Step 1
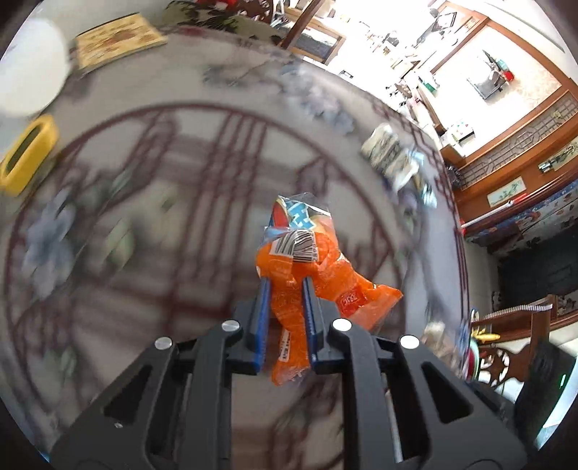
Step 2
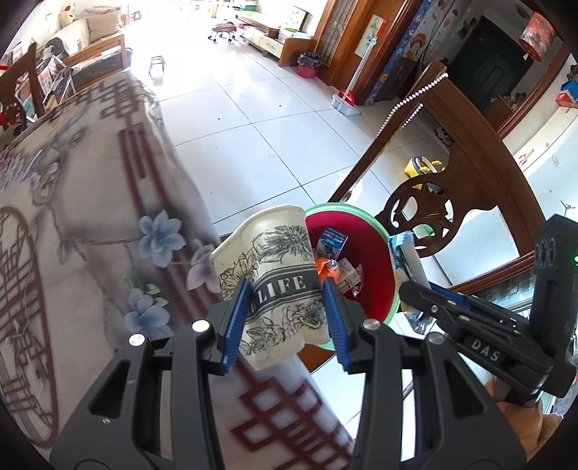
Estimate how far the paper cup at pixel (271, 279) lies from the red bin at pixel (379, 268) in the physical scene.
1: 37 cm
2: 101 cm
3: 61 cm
1
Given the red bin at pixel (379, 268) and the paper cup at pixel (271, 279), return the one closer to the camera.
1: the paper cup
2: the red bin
1
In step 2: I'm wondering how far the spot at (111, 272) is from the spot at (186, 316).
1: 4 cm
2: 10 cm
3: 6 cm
2
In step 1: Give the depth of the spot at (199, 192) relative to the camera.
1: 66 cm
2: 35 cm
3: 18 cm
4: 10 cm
3
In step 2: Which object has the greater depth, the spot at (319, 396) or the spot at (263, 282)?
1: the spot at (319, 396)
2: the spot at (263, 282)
1
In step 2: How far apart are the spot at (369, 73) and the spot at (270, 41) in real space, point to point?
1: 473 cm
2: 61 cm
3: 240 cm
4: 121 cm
4
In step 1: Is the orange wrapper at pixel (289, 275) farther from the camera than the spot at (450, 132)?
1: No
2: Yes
1
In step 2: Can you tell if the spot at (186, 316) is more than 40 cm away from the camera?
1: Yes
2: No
2
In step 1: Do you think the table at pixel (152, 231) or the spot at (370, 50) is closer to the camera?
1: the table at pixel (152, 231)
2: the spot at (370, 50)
1
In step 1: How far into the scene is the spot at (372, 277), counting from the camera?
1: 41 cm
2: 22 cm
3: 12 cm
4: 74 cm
2
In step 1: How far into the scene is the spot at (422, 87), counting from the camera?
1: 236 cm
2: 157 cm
1
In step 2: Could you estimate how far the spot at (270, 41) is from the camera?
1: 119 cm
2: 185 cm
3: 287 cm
2
